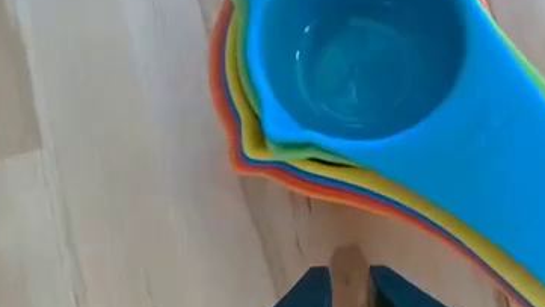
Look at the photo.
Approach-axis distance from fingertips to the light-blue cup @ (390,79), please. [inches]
2.1 inches
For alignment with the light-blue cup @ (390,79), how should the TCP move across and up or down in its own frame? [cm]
right 1.4 centimeters; up 3.9 centimeters
